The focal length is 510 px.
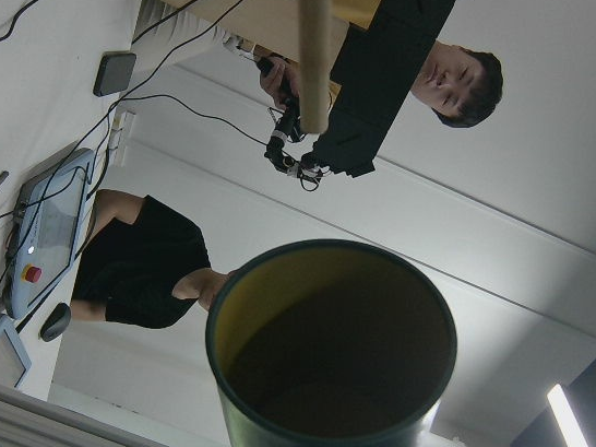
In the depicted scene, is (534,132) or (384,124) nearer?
(384,124)

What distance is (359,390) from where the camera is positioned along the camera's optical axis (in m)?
0.199

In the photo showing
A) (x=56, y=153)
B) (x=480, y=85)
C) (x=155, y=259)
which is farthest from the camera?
(x=155, y=259)

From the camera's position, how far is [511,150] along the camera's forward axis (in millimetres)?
2393

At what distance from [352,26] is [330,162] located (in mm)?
260

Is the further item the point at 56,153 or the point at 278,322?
the point at 56,153

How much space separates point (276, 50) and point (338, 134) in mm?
199

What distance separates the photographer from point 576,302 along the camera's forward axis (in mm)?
2695

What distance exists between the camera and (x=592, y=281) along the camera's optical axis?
8.650 feet

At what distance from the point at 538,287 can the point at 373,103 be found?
2.115m

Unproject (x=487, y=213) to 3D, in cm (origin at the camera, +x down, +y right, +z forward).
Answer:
(-4.9, 94.2, 252.5)

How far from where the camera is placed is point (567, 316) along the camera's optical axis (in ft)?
8.967

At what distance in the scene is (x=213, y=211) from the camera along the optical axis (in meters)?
2.611

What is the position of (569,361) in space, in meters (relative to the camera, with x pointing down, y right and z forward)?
(0.783, 1.544, 2.853)

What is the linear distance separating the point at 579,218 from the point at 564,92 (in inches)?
25.05

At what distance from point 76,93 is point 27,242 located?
0.273m

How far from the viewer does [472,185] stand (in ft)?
8.125

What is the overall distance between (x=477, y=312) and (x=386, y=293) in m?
2.797

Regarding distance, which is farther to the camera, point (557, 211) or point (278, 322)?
point (557, 211)

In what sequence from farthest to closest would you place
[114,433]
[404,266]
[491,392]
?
[491,392], [114,433], [404,266]

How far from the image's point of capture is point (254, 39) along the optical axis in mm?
947

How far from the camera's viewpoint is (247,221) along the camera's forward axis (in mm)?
2621

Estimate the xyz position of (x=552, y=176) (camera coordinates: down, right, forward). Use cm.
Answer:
(-22.4, 121.8, 242.8)
